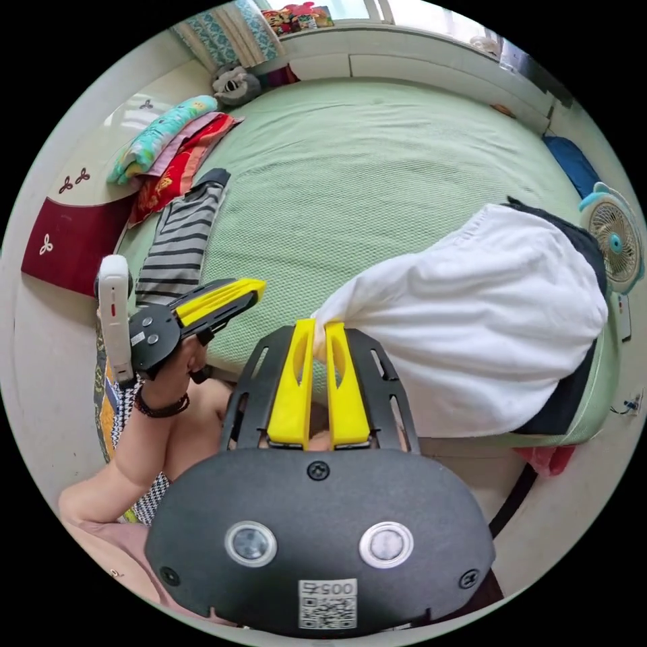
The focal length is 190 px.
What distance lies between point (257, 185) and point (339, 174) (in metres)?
0.226

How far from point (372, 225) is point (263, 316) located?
27.8 centimetres

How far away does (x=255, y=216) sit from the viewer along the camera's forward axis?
394 mm

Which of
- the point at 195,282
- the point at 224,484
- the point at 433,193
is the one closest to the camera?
the point at 224,484

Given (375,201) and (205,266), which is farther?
(205,266)

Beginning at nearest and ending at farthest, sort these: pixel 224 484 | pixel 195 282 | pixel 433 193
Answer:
pixel 224 484 → pixel 433 193 → pixel 195 282

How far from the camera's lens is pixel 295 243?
359 mm

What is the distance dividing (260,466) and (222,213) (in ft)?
1.892

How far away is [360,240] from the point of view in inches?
13.15

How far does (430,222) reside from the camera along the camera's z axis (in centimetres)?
30.9

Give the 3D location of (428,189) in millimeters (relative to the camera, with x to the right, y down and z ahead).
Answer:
(231, -312, 321)

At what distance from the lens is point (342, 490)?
40 mm

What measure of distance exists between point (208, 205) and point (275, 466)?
1.817 ft

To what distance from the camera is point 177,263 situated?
0.381 m

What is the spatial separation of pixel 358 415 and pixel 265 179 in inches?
22.99

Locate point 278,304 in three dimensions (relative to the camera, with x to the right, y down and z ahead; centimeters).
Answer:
(-9.1, -4.5, 35.3)

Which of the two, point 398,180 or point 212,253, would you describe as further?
point 212,253

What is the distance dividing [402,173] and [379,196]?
0.335 ft

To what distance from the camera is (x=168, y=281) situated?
393 millimetres

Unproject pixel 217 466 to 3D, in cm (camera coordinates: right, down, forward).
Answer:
(-3.3, 4.2, 4.3)

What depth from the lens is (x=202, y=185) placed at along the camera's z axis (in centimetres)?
38.1

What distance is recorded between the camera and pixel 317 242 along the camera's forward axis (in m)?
0.349

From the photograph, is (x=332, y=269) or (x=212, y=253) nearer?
(x=332, y=269)
